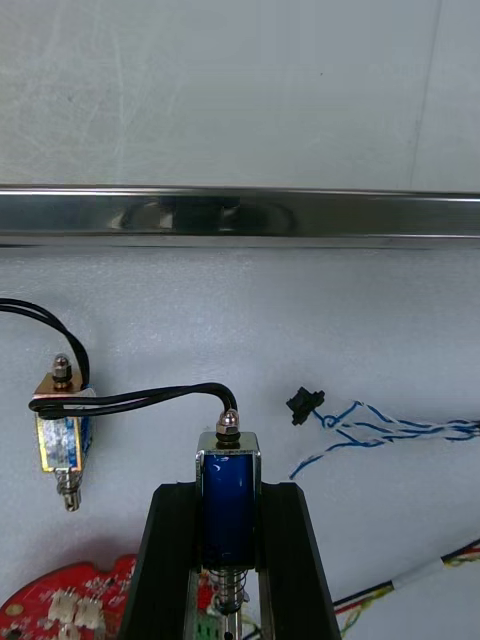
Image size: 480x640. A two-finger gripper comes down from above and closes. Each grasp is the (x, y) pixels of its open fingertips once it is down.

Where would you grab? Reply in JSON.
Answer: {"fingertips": [[24, 338], [139, 434]]}

